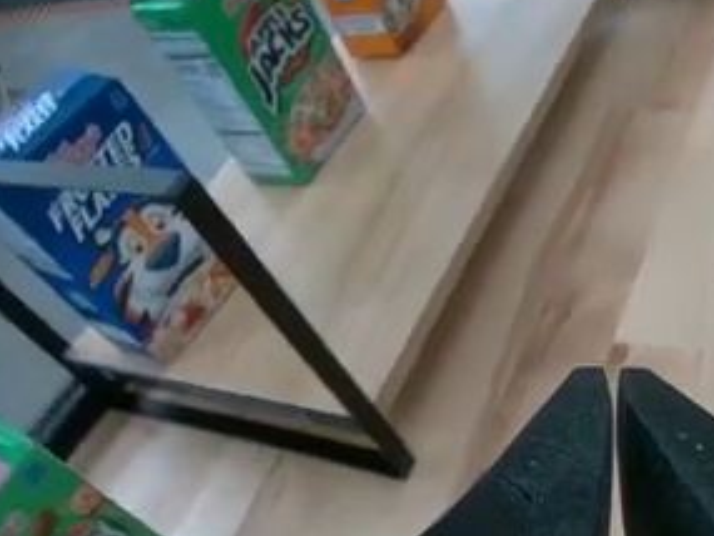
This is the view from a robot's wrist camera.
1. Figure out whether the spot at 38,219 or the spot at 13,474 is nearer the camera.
Closer: the spot at 13,474
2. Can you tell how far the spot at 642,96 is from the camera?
477 mm from the camera.
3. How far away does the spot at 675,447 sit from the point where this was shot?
75 mm or so.
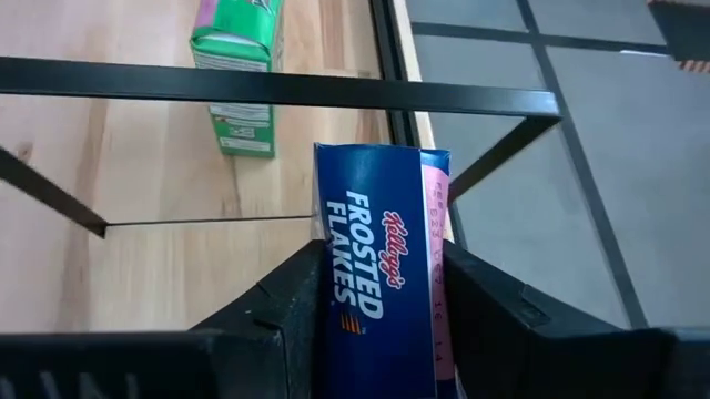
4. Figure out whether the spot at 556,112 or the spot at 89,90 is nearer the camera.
Closer: the spot at 89,90
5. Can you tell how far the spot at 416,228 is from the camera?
91 mm from the camera.
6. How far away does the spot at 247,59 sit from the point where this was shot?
185 mm or so.
